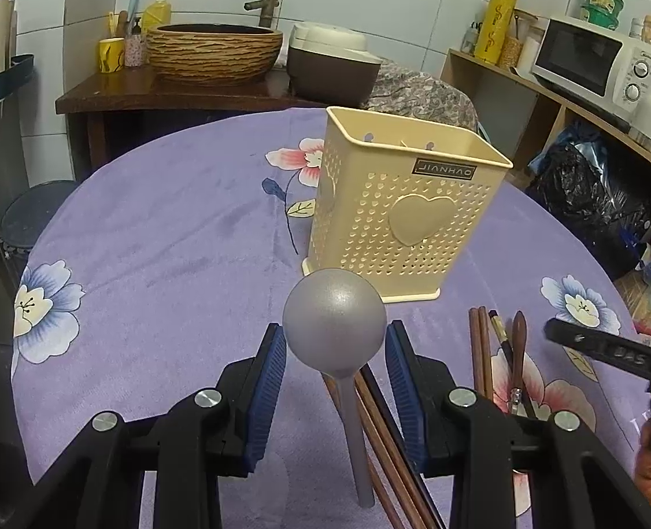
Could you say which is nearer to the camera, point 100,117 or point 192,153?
point 192,153

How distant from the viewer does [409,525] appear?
0.580 ft

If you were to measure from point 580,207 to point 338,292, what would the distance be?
2.766 ft

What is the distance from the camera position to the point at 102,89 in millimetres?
679

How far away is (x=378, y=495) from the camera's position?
0.191 meters

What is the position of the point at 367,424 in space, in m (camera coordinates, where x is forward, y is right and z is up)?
(0.229, 0.028, -0.112)

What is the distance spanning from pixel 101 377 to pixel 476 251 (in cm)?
42.1

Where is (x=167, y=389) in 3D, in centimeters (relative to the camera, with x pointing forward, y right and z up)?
(21.9, -10.9, -8.8)

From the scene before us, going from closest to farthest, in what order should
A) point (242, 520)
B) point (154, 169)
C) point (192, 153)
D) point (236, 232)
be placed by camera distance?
point (242, 520) < point (236, 232) < point (154, 169) < point (192, 153)

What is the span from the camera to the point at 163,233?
0.332m

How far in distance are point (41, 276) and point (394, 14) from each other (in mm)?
1329

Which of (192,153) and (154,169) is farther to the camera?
(192,153)

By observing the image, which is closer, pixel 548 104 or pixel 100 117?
pixel 100 117

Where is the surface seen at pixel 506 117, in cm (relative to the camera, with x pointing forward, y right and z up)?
(116.7, 70.3, 56.3)

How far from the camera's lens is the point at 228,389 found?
3.43 inches

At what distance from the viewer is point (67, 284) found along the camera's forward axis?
0.257 metres

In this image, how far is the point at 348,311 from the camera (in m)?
0.116

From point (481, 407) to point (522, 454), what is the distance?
0.016m

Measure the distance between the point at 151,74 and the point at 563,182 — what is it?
3.739 ft

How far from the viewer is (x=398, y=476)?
20.0 centimetres

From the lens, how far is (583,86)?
2.378ft

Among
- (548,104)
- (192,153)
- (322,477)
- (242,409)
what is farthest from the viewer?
(548,104)

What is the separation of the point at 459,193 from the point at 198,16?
1.150 m
